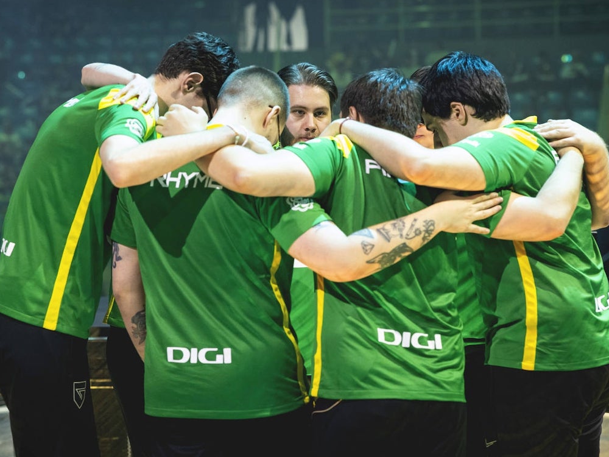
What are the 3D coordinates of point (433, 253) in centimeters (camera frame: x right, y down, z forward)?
(33, 6, 182)

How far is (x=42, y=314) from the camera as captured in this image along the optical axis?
222cm

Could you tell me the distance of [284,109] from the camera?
2.04m

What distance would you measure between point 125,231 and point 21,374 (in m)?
0.58

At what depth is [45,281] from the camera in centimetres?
223

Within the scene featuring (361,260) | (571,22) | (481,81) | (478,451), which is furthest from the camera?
(571,22)

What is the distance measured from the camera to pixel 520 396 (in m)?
2.04

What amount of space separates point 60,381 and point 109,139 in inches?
32.1

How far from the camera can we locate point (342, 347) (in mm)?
1721

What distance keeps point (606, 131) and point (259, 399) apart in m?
10.9

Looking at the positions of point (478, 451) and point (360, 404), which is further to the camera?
point (478, 451)

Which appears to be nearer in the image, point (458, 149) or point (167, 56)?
point (458, 149)

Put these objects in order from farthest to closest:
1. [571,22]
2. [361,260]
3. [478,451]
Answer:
[571,22] > [478,451] > [361,260]

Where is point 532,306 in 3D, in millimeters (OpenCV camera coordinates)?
(649, 223, 2023)

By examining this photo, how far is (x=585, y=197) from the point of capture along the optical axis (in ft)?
6.99

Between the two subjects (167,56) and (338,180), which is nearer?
(338,180)

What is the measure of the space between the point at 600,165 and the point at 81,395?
1751 millimetres

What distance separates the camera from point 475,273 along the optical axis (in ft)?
7.00

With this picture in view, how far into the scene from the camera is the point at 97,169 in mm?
2245

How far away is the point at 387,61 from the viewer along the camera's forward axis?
11989mm

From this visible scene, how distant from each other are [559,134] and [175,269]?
1183mm

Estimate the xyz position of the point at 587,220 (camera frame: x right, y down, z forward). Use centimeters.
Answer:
(84, -2, 212)

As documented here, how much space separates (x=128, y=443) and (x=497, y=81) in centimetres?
265
